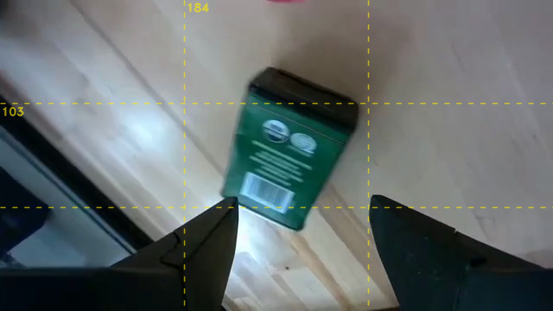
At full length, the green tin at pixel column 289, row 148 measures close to 3 inches.
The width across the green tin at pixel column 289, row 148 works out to 2 inches.
